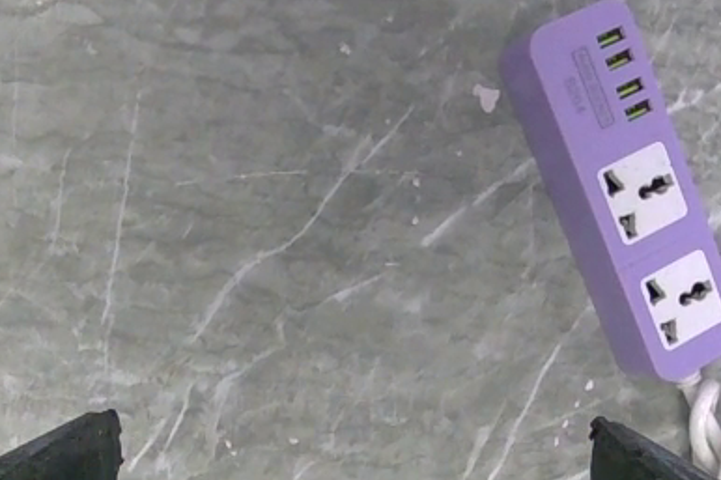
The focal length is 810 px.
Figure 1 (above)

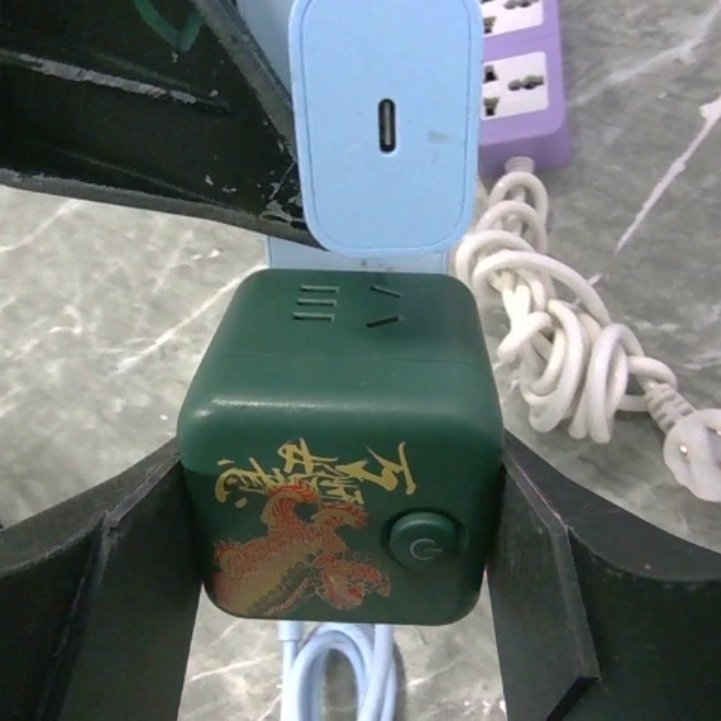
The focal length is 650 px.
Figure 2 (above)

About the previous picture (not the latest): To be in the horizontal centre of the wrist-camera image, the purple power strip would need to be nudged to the left.
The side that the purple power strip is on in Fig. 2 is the right.
